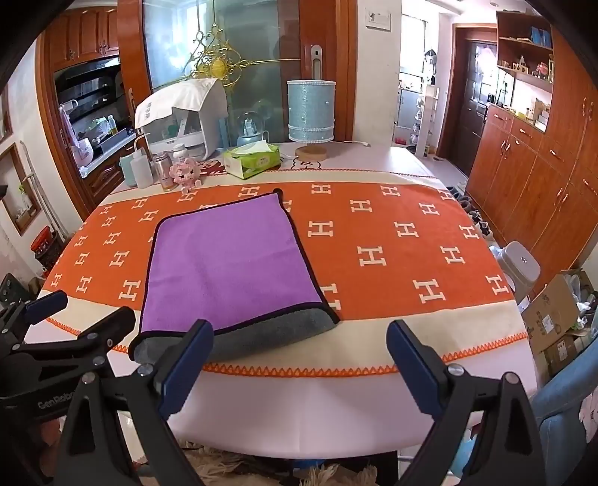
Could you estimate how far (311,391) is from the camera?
0.772 ft

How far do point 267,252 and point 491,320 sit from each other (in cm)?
40.6

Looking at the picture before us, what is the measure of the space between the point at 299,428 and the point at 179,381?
200 millimetres

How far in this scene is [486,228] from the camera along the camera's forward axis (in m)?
1.426

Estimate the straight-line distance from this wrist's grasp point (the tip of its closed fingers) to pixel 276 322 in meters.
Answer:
0.155

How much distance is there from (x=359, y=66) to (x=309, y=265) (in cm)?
71.7

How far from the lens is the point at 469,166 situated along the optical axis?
2.139 metres

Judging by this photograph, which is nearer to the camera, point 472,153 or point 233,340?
point 233,340

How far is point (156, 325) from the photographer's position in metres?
0.285

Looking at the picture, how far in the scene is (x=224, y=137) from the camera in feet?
2.562

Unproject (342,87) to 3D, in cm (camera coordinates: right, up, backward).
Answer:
(14.7, 58.6, -62.3)

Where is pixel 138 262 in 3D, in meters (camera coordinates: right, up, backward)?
(-0.326, -0.010, -0.382)

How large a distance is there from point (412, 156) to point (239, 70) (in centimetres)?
69.8

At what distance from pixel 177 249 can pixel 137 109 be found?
2.021 feet

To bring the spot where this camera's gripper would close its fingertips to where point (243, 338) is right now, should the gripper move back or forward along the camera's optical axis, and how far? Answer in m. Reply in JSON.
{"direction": "forward", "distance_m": 0.136}

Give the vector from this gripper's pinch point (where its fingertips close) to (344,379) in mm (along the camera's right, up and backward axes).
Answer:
(52, -110, -114)

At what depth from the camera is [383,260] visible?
371mm

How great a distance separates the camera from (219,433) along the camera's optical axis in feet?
0.645

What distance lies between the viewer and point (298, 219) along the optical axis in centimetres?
45.0

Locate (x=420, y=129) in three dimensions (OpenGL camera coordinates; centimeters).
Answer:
(158.4, 166.7, -235.2)

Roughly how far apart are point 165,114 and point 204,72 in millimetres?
249

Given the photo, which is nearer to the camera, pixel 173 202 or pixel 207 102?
pixel 173 202

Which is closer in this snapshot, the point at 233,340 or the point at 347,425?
the point at 347,425

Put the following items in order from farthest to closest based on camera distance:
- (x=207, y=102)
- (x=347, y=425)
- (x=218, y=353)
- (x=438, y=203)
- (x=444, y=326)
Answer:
(x=207, y=102) > (x=438, y=203) > (x=444, y=326) > (x=218, y=353) > (x=347, y=425)

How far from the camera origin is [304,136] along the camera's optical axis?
1.884 ft

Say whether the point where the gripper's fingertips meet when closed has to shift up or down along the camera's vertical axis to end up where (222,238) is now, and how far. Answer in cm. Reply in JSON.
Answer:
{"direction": "up", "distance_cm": 7.1}

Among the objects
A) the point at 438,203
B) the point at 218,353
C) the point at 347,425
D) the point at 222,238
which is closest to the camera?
the point at 347,425
